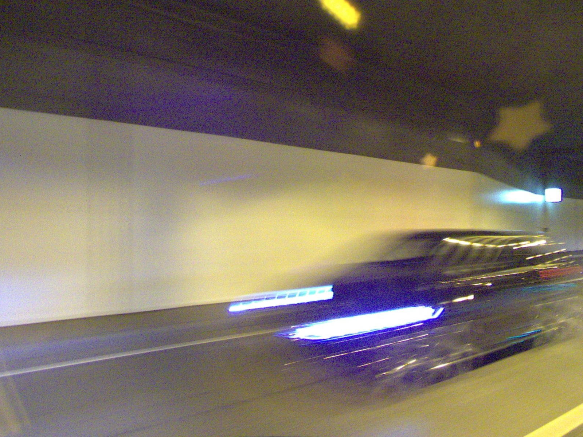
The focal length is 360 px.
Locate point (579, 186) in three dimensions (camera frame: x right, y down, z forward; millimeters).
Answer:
(16650, -1782, 21434)

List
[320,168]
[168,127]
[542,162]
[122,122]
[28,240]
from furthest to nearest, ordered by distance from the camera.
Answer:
[542,162] > [320,168] > [168,127] > [122,122] > [28,240]

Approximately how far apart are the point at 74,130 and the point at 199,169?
6.10ft

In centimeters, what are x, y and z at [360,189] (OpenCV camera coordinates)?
(151, -60, 794)

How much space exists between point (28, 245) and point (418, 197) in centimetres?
799

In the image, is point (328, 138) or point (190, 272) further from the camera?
point (328, 138)

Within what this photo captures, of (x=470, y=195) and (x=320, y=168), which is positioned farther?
(x=470, y=195)

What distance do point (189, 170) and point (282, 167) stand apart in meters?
1.82

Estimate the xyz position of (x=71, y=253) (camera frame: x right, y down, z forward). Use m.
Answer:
(-3.06, 0.46, 4.88)

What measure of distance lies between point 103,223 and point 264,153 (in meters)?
2.96

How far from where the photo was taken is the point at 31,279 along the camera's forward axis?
461cm

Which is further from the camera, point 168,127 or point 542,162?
point 542,162

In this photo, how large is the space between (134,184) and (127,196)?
0.68 feet

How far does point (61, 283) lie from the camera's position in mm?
4791

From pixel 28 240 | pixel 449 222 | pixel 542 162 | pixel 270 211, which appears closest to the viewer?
pixel 28 240

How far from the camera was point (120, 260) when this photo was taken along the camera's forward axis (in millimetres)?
5204

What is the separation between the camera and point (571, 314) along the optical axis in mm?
5017

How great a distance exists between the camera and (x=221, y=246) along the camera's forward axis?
20.0 feet

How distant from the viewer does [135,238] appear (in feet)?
17.5

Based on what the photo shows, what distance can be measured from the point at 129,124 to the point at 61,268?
7.15ft

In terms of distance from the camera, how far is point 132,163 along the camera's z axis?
5.31 m

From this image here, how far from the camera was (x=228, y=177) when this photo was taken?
6200mm

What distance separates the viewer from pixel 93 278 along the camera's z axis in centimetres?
499
